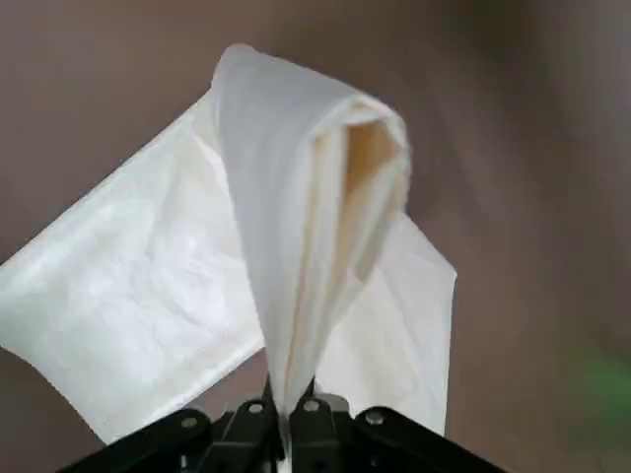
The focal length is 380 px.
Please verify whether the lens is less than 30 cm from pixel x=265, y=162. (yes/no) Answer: Yes.
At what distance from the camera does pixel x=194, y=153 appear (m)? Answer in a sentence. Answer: Pixel x=194, y=153 has a depth from the camera of 0.388 m.
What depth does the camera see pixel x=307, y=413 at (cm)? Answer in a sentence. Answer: The depth of pixel x=307, y=413 is 10.6 cm.
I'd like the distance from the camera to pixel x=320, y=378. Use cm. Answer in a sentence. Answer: In camera coordinates, pixel x=320, y=378 has a depth of 42.5 cm.
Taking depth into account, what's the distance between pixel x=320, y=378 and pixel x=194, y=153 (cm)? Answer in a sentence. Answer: The vector from pixel x=320, y=378 to pixel x=194, y=153 has a length of 27.8 cm.
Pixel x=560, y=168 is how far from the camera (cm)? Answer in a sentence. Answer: Pixel x=560, y=168 sits 40.8 cm from the camera.
